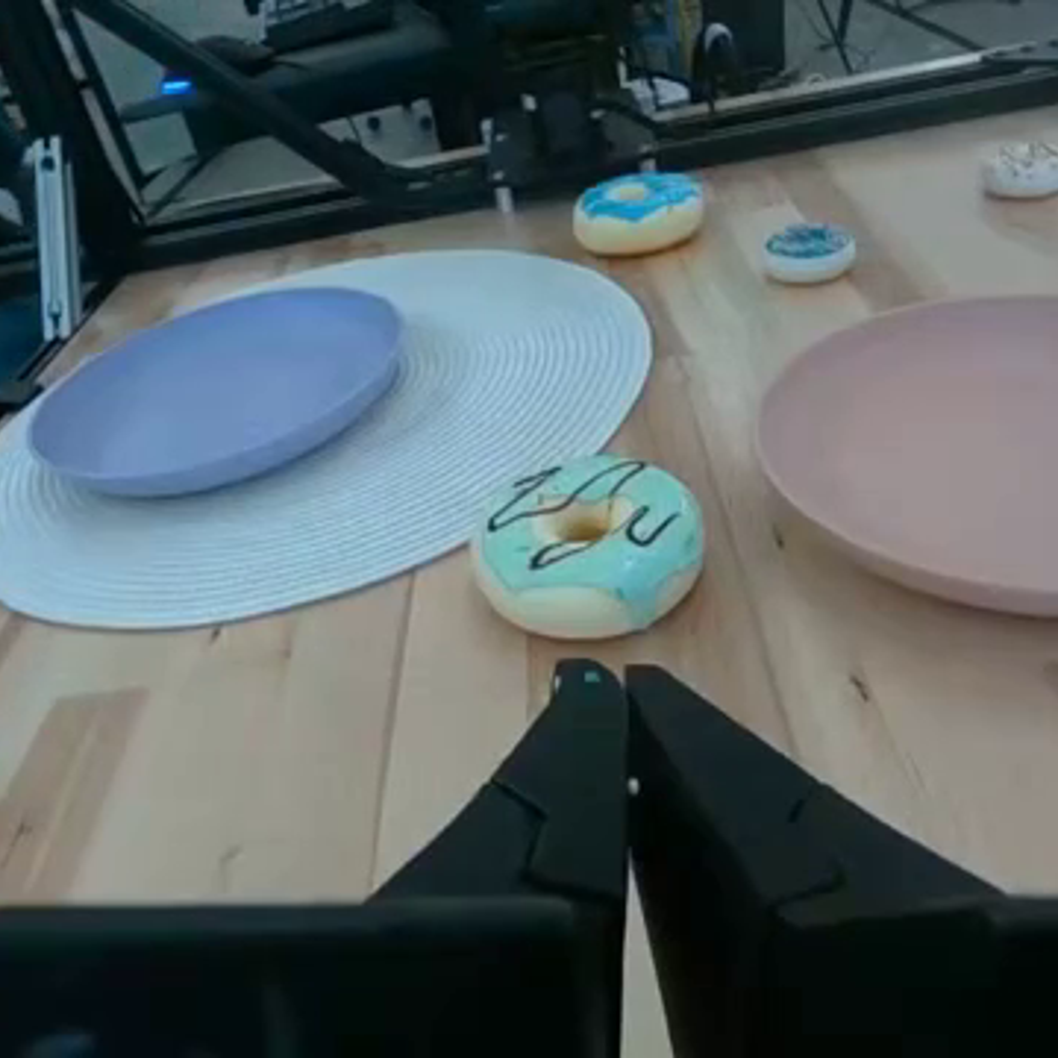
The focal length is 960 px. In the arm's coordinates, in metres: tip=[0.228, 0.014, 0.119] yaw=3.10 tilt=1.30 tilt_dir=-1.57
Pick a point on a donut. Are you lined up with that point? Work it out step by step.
Donut: at (589, 539)
Going straight down, the gripper lands: below the picture
Gap right in the picture ≈ -0.006 m
Gap up in the picture ≈ 0.188 m
Picture right, in the arm's axes = (cos(yaw), sin(yaw)) = (cos(3.10), sin(3.10)) = (-0.999, 0.042)
Picture up, in the arm's axes = (-sin(yaw), cos(yaw)) = (-0.042, -0.999)
Move = gap right × picture right + gap up × picture up = -0.006 × (-0.999, 0.042) + 0.188 × (-0.042, -0.999) = (-0.002, -0.188) m
Target = tip + move = (0.228, 0.014) + (-0.002, -0.188) = (0.226, -0.174) m
Distance to move = √((-0.002)² + (-0.188)²) = 0.188 m
Lined up (within 0.02 m)? 0.188 ≥ 0.02, so no
